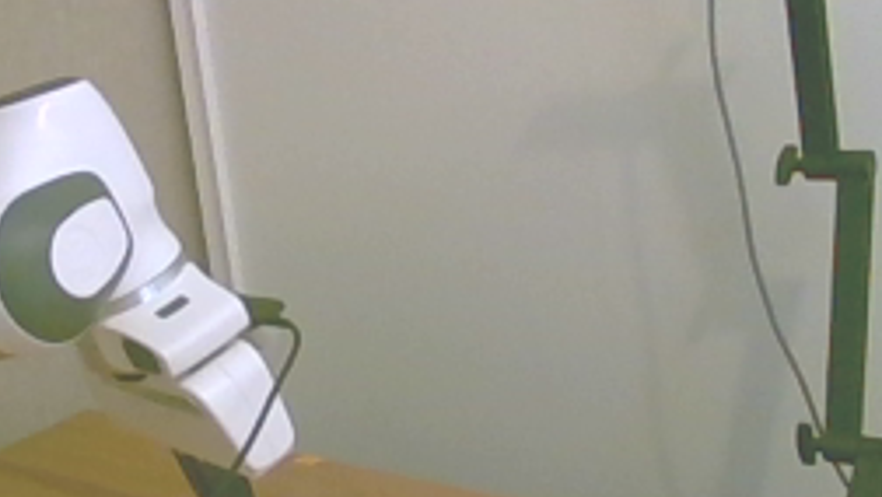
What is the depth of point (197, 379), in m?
0.806
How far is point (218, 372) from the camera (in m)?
0.810
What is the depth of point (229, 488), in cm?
90.4
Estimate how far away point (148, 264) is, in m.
0.831
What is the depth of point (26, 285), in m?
0.726
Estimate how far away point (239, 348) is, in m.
0.822
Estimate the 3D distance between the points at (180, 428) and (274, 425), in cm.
7.9
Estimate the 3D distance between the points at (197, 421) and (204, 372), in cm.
4.7
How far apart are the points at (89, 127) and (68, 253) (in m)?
0.094
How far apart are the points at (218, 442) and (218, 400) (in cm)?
4.1
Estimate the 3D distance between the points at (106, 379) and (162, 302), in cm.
13.1
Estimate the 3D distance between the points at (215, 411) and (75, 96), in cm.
20.1
